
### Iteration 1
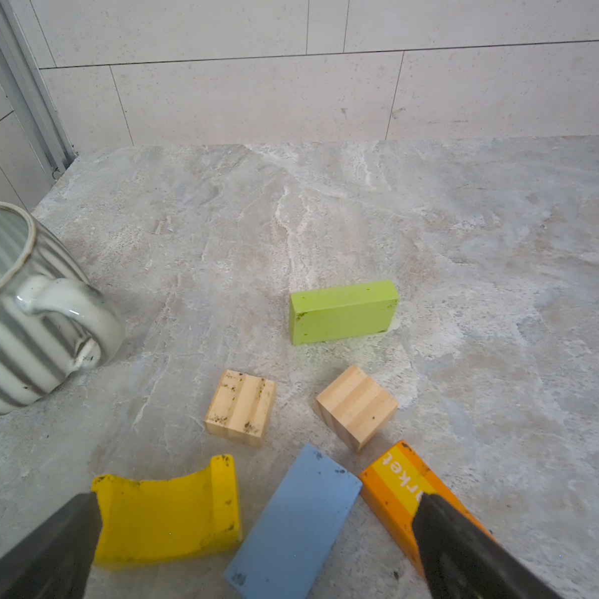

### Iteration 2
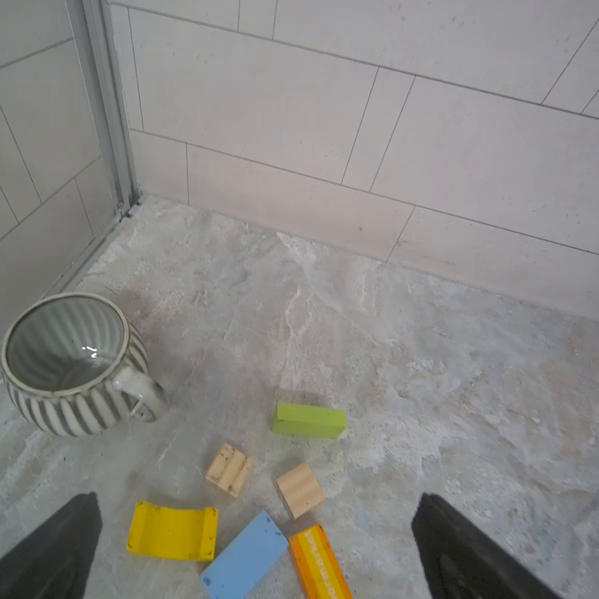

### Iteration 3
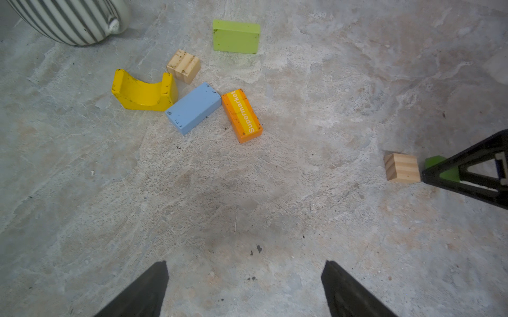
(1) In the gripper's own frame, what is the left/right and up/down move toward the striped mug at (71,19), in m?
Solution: 0.179 m to the left, 0.136 m up
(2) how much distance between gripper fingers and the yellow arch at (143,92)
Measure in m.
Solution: 0.212 m
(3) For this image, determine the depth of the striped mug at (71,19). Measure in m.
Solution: 0.187 m
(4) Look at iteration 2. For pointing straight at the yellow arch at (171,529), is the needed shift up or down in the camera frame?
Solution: Down
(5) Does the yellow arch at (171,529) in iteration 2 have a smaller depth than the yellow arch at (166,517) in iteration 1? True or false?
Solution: False
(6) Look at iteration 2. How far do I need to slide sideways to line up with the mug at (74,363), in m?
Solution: 0.159 m to the left
